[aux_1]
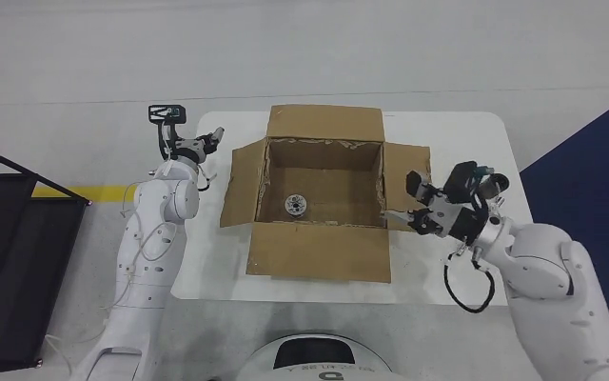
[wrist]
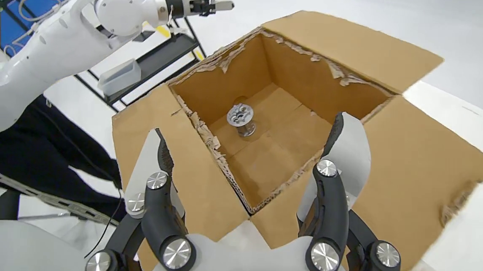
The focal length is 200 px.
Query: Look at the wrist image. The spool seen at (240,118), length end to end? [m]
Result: 0.071
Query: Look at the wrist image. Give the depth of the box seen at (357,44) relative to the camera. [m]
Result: 0.321
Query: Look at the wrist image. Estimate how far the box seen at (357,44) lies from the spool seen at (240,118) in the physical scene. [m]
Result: 0.251
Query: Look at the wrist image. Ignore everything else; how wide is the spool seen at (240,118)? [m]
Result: 0.050
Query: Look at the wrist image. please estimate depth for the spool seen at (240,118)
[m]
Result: 0.416
